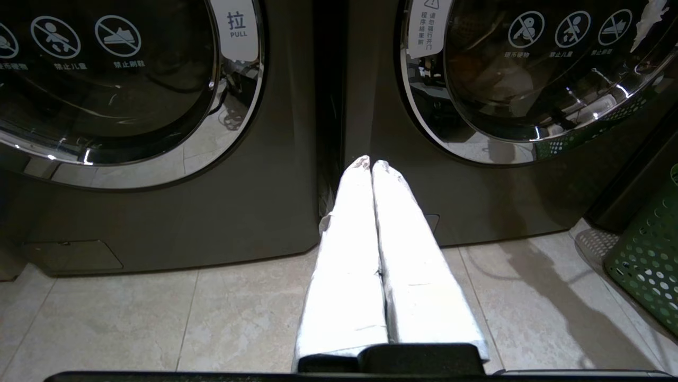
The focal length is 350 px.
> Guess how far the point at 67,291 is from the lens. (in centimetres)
83.5 cm
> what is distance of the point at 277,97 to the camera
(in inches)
22.8 in
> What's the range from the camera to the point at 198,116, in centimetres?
57.2 cm
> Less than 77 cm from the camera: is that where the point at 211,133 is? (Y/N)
Y
